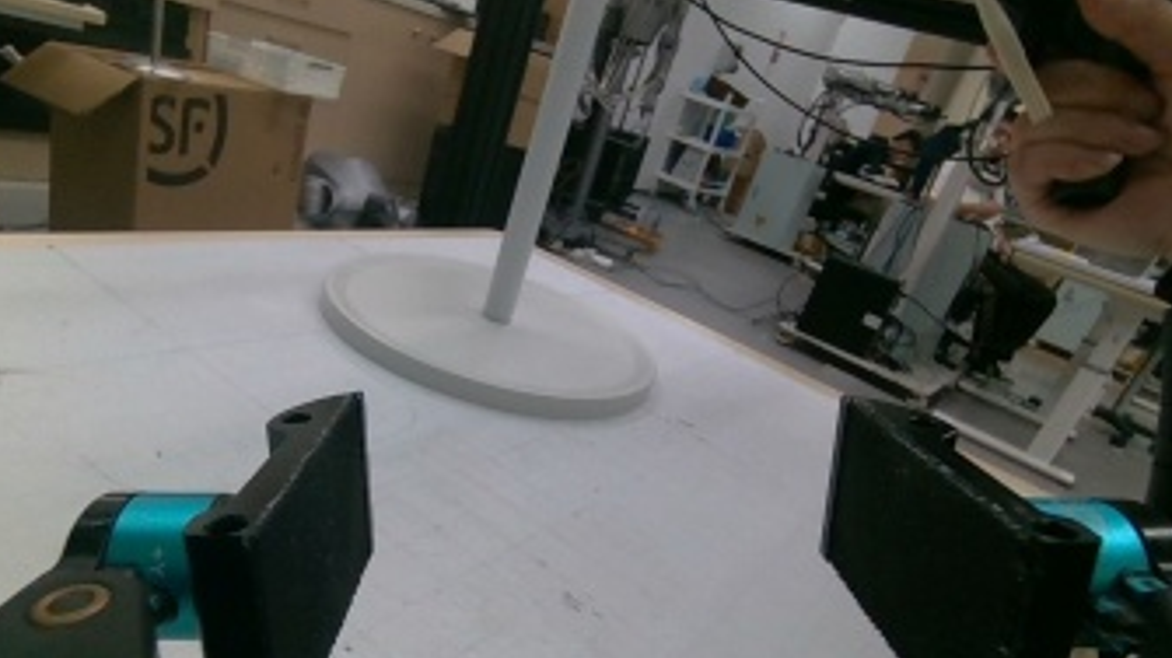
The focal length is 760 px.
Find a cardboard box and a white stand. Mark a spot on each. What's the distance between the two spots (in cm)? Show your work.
Cardboard box: at (176, 148), depth: about 164.6 cm
White stand: at (558, 365), depth: about 43.1 cm
Offset across the image: about 95.6 cm
Depth offset = 164.6 - 43.1 = 121.5 cm
Total distance = sqrt(offset across the image^2 + depth offset^2) = sqrt(95.6^2 + 121.5^2) = 154.6 cm
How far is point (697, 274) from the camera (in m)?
3.706
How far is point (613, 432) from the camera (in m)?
0.402
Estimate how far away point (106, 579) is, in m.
0.066
